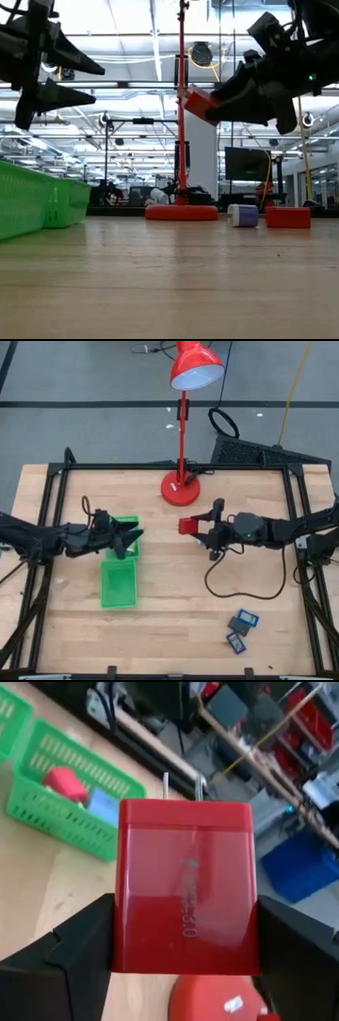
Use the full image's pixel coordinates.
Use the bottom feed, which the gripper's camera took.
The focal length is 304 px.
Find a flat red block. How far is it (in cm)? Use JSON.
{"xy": [185, 899], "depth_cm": 9.3}
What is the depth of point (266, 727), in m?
2.590
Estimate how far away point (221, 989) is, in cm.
31.6
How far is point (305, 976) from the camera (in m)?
0.070
